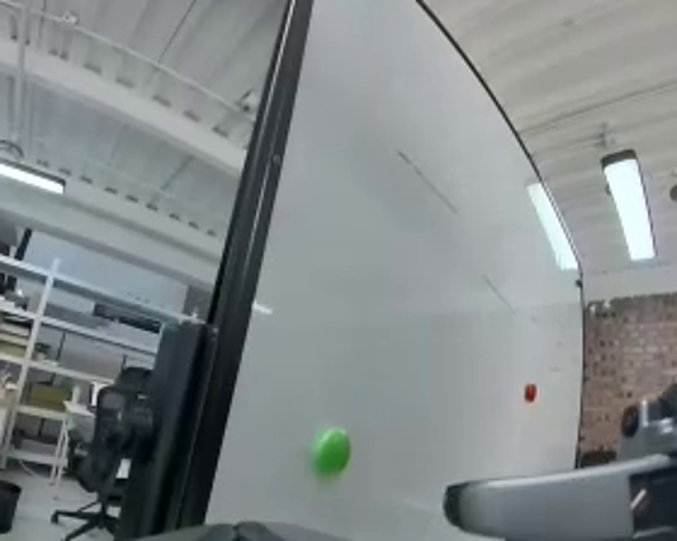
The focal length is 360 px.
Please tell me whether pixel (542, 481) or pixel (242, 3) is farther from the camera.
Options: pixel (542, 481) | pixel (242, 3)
pixel (242, 3)
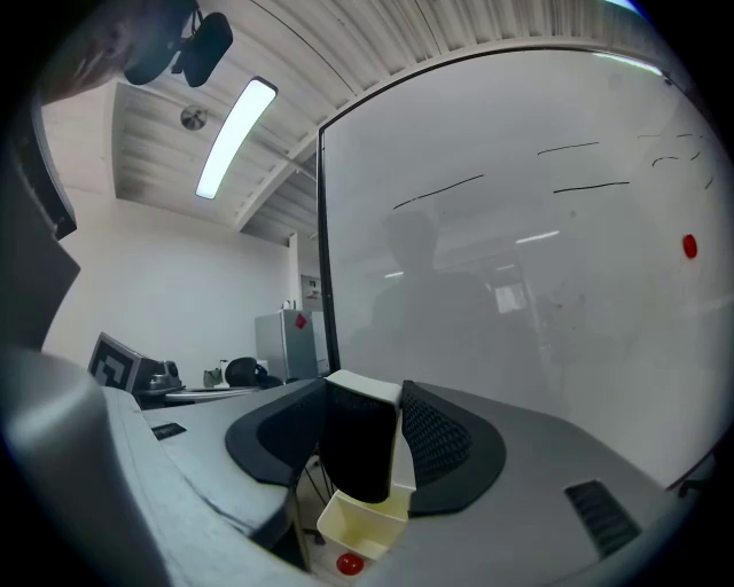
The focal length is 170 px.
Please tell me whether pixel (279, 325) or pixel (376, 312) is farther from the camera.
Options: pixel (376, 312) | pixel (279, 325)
pixel (279, 325)
